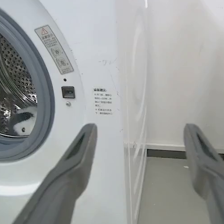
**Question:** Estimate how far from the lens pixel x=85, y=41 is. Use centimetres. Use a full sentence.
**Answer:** Pixel x=85, y=41 sits 34.2 cm from the camera.

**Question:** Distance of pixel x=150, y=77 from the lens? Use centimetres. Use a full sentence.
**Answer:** Seen from the camera, pixel x=150, y=77 lies at a depth of 87.3 cm.

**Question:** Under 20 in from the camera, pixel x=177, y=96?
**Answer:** no

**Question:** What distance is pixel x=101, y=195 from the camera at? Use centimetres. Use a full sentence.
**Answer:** Pixel x=101, y=195 lies at roughly 46.4 cm from the camera.

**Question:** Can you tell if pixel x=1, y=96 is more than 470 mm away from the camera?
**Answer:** yes

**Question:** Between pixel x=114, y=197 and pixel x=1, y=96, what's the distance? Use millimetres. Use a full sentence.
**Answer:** The distance separating pixel x=114, y=197 and pixel x=1, y=96 is roughly 623 mm.

